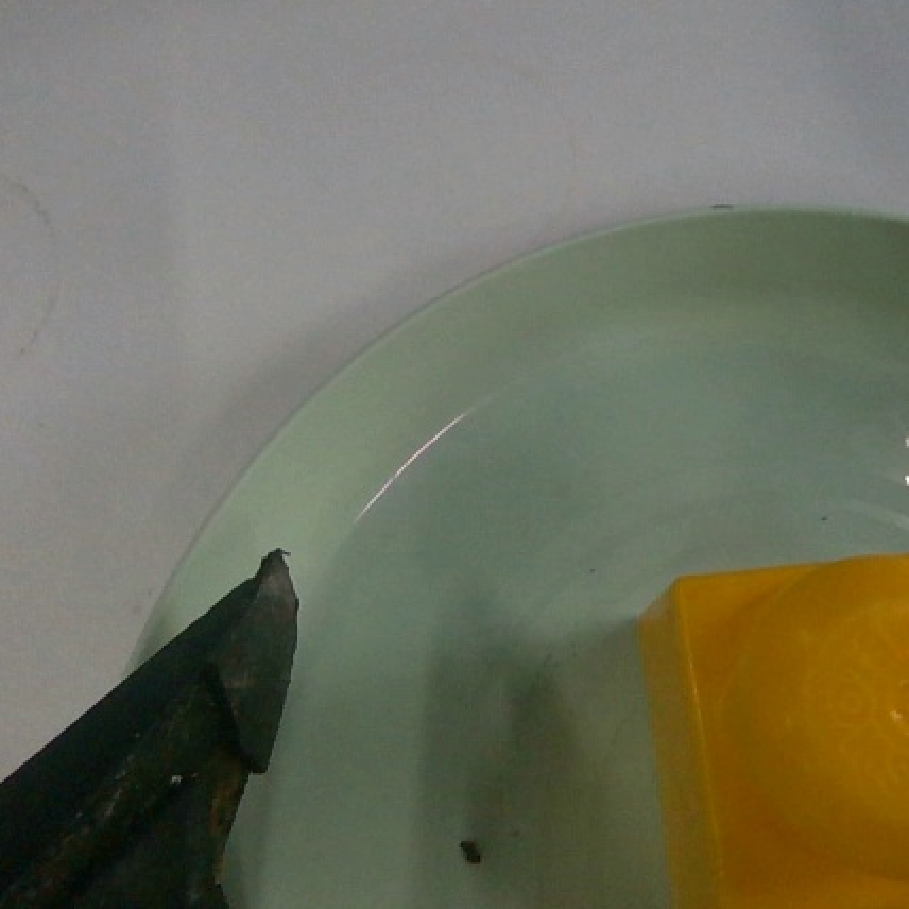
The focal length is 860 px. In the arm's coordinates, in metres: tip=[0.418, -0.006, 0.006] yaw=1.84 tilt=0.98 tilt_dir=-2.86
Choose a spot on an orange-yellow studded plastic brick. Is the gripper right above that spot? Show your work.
Orange-yellow studded plastic brick: pixel (856, 738)
Spot straight below the gripper: (627, 656)
Gap right in the picture: about 0.015 m
Gap up in the picture: about -0.017 m
Picture right, in the arm's axes = (cos(yaw), sin(yaw)) = (cos(1.84), sin(1.84)) = (-0.266, 0.964)
Picture up, in the arm's axes = (-sin(yaw), cos(yaw)) = (-0.964, -0.266)
Move = gap right * picture right + gap up * picture up = 0.015 * (-0.266, 0.964) + (-0.017) * (-0.964, -0.266) = (0.012, 0.019) m
Goal = tip + move = (0.418, -0.006) + (0.012, 0.019) = (0.430, 0.013) m
Length of the move = sqrt(0.012^2 + 0.019^2) = 0.022 m
Lined up (within 0.02 m)? 0.022 >= 0.02, so no
